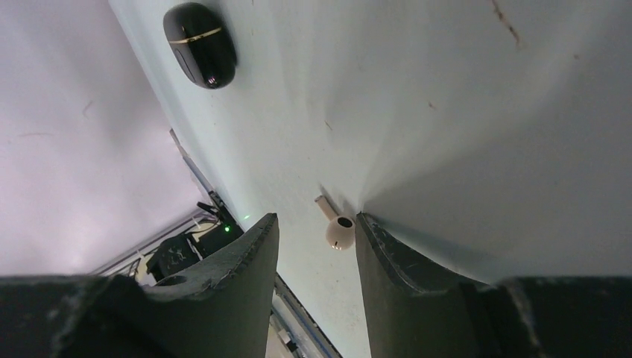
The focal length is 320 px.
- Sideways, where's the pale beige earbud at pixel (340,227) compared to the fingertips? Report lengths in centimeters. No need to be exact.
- right 1 cm
